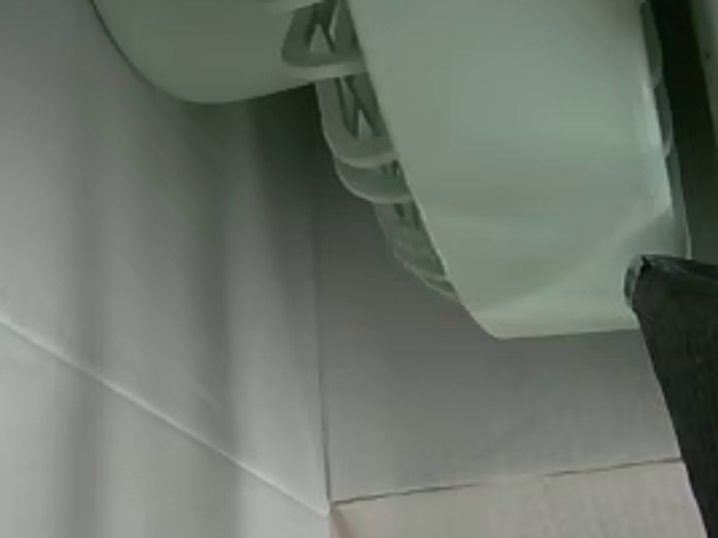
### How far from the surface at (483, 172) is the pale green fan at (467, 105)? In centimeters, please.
about 0.8 cm

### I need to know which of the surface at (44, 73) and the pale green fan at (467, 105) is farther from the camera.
the surface at (44, 73)

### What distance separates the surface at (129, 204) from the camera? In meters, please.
about 0.157 m

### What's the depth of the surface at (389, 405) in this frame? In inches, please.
about 8.2 in

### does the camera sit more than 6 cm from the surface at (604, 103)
yes

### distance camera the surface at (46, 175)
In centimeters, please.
about 13.7 cm

